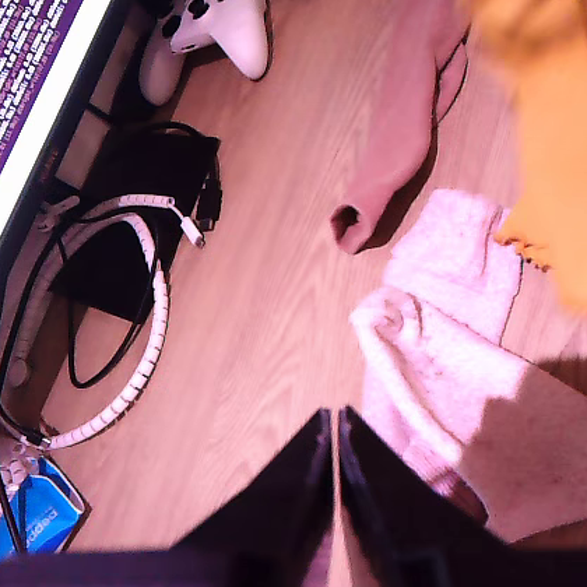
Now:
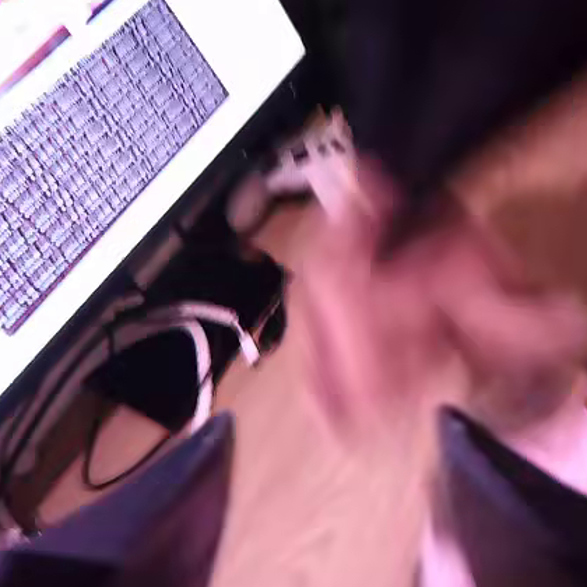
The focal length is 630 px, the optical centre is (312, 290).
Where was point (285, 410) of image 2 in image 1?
[233, 282]
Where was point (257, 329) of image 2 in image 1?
[194, 206]
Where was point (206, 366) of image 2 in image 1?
[152, 254]
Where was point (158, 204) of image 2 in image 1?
[51, 102]
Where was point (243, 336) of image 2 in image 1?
[181, 217]
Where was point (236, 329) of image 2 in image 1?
[173, 211]
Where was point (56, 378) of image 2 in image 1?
[19, 293]
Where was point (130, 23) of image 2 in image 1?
out of view
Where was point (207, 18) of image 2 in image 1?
out of view
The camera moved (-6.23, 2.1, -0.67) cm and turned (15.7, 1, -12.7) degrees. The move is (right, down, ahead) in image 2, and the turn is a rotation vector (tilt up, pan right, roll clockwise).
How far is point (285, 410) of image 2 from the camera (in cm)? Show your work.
Same point in image 1: (233, 282)
Lens distortion: small
Corrected for the turn = (233, 282) rotated by (-15.7, -1, 12.7) degrees = (203, 438)
Disparity in x = 203 - 285 = -82 px
Pixels from centre = 203 - 312 = -109 px
Depth = (focal length · move right - pixels from centre · move ahead) / disparity = (630 · (-6.23) - (-109) · (-0.67)) / (-82) = (-3924.9 - 73.03) / (-82) = -3997.93 / (-82) = 48.8 cm
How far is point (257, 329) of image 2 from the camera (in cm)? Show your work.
Same point in image 1: (194, 206)
Lens distortion: small
Corrected for the turn = (194, 206) rotated by (-15.7, -1, 12.7) degrees = (185, 353)
Disparity in x = 185 - 257 = -72 px
Pixels from centre = 185 - 312 = -127 px
Depth = (focal length · move right - pixels from centre · move ahead) / disparity = (630 · (-6.23) - (-127) · (-0.67)) / (-72) = (-3924.9 - 85.09) / (-72) = -4009.99 / (-72) = 55.7 cm
